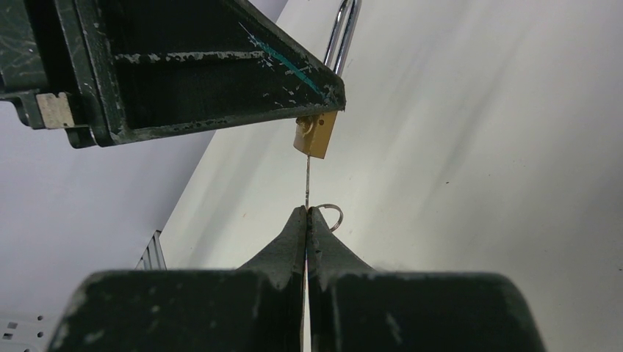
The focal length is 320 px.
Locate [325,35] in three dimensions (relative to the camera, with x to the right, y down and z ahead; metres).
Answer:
(0.024, -0.222, 0.496)

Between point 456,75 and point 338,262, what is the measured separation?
0.26 m

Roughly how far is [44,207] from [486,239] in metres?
0.75

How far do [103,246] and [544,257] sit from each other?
0.79m

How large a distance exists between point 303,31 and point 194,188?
375mm

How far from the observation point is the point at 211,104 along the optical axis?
0.358 ft

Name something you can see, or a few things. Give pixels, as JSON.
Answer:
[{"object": "key", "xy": [307, 177]}]

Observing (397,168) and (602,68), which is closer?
(602,68)

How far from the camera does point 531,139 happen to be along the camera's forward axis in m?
0.22

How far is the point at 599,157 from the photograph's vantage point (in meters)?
0.19

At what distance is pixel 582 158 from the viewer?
0.20m

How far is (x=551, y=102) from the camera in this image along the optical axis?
220 millimetres

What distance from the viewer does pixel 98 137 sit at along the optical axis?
3.54 inches

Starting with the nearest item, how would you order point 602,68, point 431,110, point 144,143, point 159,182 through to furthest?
point 602,68, point 431,110, point 144,143, point 159,182

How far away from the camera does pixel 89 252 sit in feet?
2.24

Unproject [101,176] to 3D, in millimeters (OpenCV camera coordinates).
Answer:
(-423, -2, 641)

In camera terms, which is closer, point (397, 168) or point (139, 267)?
point (397, 168)

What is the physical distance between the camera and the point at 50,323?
661mm
